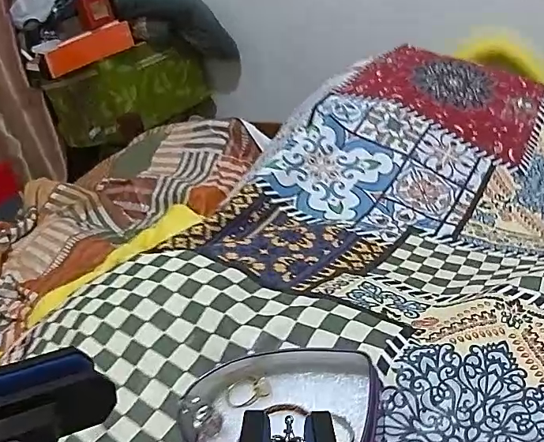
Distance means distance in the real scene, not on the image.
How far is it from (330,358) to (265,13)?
59.31 inches

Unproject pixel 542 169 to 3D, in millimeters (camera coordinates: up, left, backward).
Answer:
(71, -310, -503)

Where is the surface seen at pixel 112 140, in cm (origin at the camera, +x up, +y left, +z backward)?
(28.2, 53.0, -157.4)

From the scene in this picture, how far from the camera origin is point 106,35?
4.546 feet

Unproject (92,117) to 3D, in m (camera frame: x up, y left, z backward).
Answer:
(0.368, 0.599, -1.559)

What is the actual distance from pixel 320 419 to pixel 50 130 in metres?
1.87

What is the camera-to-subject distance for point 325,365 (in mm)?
235

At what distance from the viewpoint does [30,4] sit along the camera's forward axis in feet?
5.24

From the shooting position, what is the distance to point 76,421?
131mm

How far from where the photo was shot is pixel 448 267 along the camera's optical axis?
374mm

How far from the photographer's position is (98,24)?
1.38 metres

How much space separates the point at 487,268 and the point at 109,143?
146.0 cm

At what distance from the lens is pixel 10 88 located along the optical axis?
159.6 cm

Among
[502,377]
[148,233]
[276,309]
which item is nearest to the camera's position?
[502,377]

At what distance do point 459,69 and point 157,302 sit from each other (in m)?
0.54

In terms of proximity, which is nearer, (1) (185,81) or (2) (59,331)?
(2) (59,331)

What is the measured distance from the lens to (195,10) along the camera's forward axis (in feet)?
4.92

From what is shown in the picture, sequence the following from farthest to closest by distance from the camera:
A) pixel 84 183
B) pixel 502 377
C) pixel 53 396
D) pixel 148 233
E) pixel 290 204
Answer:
pixel 84 183
pixel 148 233
pixel 290 204
pixel 502 377
pixel 53 396

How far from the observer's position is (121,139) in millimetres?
1535

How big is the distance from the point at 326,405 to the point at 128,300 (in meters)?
0.17

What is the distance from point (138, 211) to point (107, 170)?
0.807ft

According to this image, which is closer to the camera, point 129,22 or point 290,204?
point 290,204

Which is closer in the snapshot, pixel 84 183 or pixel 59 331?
pixel 59 331
